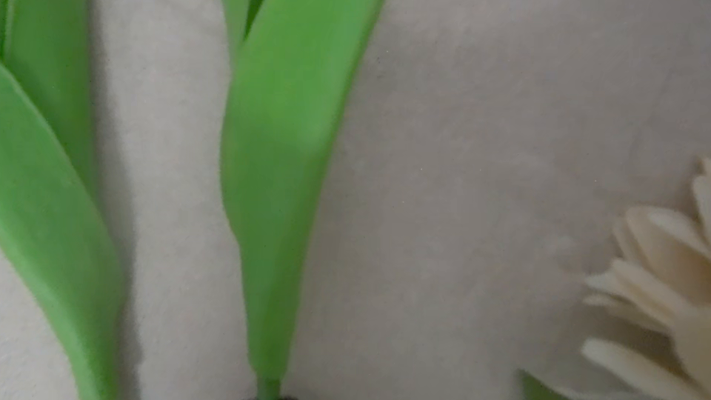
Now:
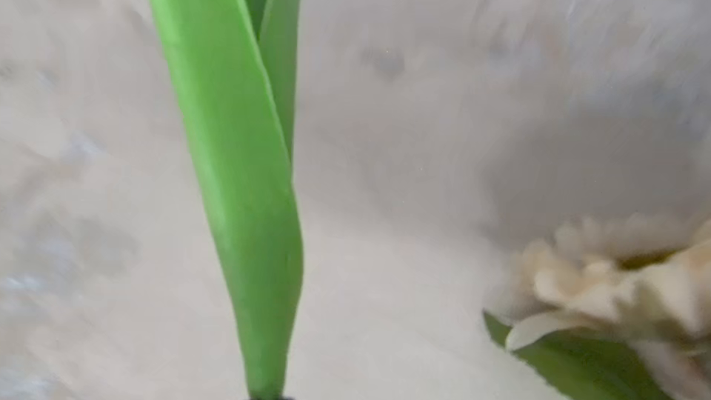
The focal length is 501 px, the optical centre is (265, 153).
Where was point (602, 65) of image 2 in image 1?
out of view
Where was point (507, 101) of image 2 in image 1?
out of view
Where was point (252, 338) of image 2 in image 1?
moved
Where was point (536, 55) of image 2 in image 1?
out of view
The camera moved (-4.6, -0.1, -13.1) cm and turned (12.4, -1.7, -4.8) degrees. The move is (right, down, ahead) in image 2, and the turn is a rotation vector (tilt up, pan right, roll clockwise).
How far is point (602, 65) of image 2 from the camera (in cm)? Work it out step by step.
Match in image 1: out of view, so can't triangulate
Depth ≈ 24.2 cm
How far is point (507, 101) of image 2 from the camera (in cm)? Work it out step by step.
Match in image 1: out of view, so can't triangulate
Depth ≈ 24.2 cm
